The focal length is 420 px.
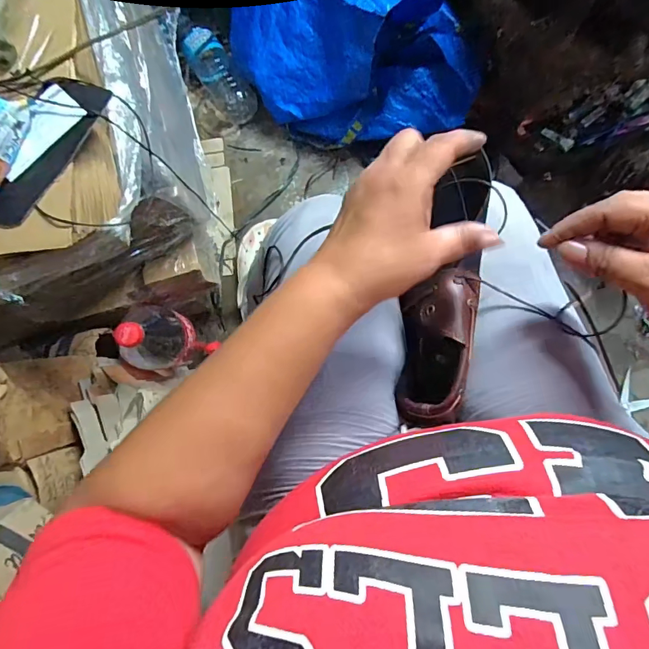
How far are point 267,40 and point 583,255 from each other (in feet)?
2.310

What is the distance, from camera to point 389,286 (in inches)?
10.49

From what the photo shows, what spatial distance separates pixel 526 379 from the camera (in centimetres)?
33.8

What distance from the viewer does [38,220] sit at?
0.367m

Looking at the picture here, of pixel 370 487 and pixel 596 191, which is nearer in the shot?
pixel 370 487

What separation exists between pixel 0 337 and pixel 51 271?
25.6 centimetres

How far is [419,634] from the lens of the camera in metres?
0.139

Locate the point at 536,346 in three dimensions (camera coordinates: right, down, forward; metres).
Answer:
(0.169, 0.017, 0.337)

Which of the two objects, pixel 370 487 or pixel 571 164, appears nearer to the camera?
pixel 370 487

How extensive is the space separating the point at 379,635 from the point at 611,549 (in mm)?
89

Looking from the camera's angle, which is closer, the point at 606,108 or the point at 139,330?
the point at 139,330

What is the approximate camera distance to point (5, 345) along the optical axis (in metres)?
0.573

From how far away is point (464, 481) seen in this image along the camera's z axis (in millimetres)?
223

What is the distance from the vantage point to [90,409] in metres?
0.538

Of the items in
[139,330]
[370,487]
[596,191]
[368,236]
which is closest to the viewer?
[370,487]

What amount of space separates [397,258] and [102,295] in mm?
491

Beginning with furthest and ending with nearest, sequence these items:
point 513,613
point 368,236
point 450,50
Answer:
point 450,50 > point 368,236 > point 513,613

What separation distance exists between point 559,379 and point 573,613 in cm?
22.3

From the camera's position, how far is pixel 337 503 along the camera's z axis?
239mm

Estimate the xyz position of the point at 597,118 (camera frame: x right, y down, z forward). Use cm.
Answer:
(46.5, -35.2, 72.4)

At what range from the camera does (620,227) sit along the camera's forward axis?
26.6cm

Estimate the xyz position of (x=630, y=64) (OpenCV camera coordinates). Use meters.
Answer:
(0.370, -0.314, 0.513)

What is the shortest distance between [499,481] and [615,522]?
5.7cm
